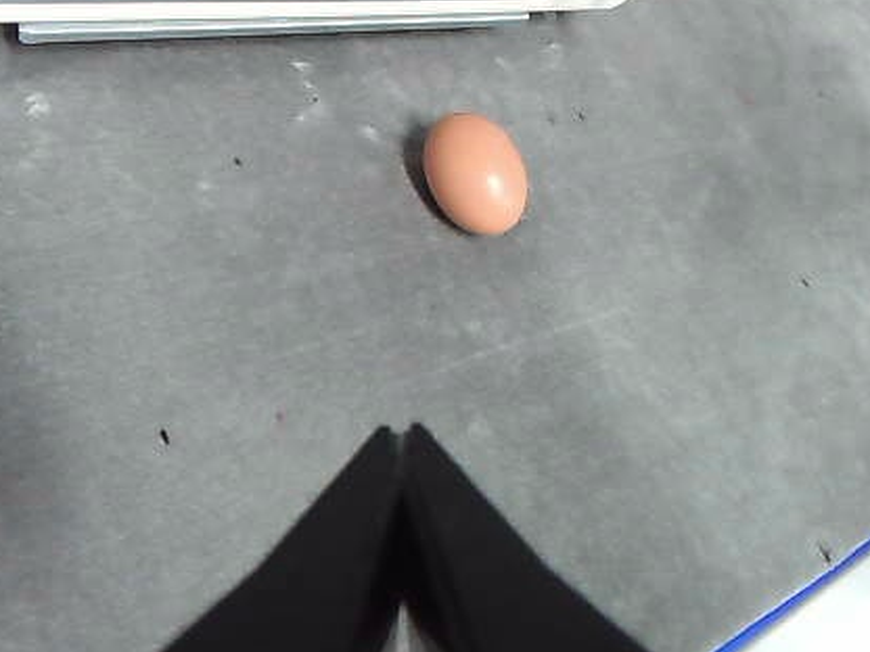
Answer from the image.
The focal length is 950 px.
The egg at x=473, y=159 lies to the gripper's right.
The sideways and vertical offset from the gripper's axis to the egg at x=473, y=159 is 1.2 in right and 2.0 in down.
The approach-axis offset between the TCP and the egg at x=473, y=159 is 11.8 in.
